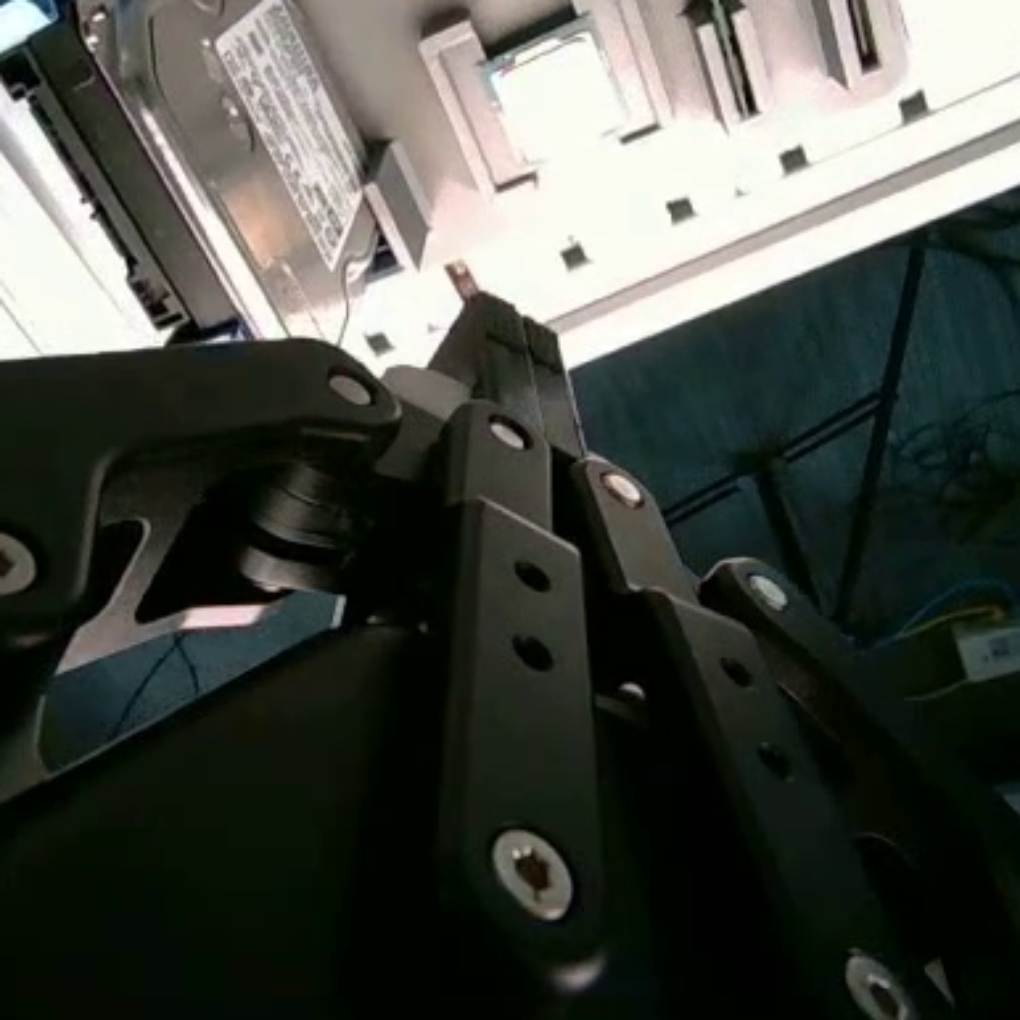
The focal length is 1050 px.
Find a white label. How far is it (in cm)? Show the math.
Pixel: (265, 56)
Edge pixels: (245, 17), (351, 227)
Size in the image = sqrt((351 - 245)^2 + (227 - 17)^2) = 235 px
True size: about 6.2 cm
Distance = focal length * true size / size in the image = 1050 * 6.2 / 235 = 27.7 cm
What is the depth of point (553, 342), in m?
0.154
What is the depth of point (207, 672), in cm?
161.6
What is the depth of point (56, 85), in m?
0.196
